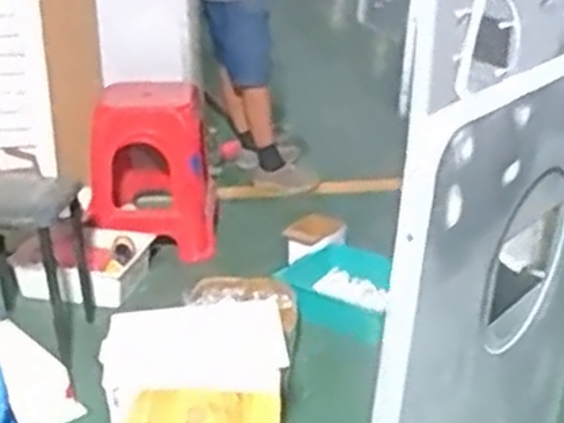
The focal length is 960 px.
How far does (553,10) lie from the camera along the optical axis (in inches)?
50.50

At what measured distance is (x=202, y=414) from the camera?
1595 mm

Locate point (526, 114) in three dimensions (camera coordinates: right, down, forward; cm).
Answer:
(15.7, -6.2, 63.2)

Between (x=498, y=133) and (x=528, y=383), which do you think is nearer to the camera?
(x=498, y=133)

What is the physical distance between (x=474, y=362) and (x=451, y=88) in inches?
35.15

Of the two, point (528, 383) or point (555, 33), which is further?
point (555, 33)

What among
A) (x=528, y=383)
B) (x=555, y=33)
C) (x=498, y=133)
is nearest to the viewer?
(x=498, y=133)

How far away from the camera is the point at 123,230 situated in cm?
280.5

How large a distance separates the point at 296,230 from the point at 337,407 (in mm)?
966

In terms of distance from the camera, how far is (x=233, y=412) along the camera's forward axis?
5.307 feet

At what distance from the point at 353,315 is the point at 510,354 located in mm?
1661

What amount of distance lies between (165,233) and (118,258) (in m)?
0.218

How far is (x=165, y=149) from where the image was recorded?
9.244 feet

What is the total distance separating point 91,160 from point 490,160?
2.258 m

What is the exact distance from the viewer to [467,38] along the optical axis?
1.484 meters

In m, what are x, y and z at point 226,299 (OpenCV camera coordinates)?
(-0.139, 0.220, 2.378)

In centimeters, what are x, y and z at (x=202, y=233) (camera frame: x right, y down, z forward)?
(-24.7, 6.8, 294.0)

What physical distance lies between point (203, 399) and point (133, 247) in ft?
3.925

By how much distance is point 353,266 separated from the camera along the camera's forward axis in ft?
9.160

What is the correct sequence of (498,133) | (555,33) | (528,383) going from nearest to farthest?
(498,133)
(528,383)
(555,33)

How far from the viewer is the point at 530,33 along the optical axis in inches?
52.67

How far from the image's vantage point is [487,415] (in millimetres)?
774
